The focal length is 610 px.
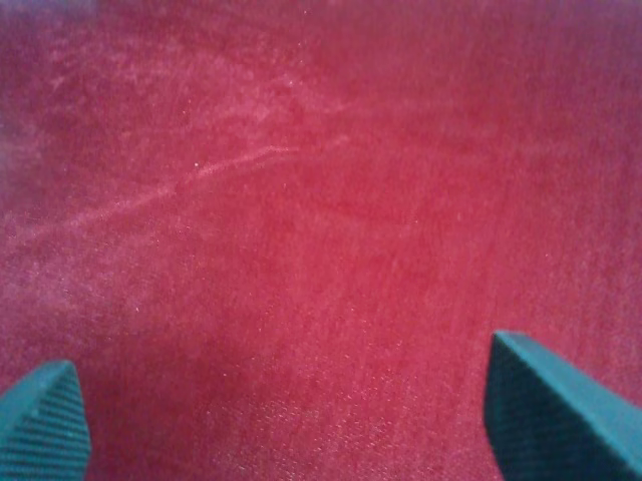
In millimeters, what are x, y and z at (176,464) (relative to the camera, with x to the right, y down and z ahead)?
(-83, 115, 339)

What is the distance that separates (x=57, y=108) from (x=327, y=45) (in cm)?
21.2

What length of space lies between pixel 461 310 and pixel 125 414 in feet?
0.685

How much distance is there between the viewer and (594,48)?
0.502 m

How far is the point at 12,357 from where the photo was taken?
1.207ft

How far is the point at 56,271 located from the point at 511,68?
36.6cm

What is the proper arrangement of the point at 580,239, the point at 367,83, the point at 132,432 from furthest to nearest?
the point at 367,83
the point at 580,239
the point at 132,432

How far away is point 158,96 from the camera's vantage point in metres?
0.467

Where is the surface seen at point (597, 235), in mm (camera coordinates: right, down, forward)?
(180, -12, 414)

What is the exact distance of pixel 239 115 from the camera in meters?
0.459

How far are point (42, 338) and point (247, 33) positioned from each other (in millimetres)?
284

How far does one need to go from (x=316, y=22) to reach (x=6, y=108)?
0.249 meters

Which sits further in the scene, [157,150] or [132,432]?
[157,150]

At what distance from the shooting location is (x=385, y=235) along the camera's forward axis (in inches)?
16.19

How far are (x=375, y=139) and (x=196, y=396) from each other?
0.221m

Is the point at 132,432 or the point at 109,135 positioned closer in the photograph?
the point at 132,432

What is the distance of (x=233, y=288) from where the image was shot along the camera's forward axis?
0.391 metres

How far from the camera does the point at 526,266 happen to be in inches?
15.83

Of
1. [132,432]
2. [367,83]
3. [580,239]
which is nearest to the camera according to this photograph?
[132,432]

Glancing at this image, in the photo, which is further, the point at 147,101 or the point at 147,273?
the point at 147,101

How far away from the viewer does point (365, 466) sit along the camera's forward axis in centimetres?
33.9

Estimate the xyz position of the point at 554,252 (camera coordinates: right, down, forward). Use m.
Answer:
(0.149, -0.001, 0.408)

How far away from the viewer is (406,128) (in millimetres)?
457
